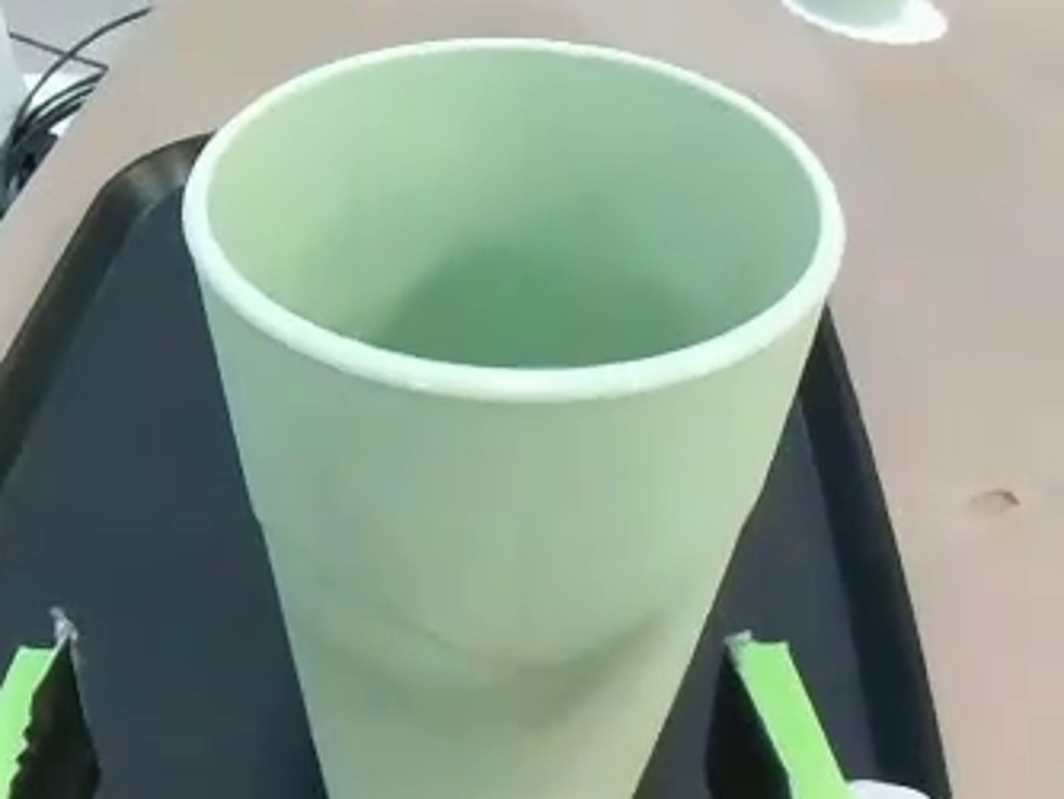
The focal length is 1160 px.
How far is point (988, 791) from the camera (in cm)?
23.8
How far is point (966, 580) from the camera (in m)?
0.29
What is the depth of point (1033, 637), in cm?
27.1
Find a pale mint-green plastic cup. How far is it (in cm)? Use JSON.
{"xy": [516, 276], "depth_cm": 20.3}
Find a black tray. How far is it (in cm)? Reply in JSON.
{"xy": [91, 500], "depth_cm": 32.6}
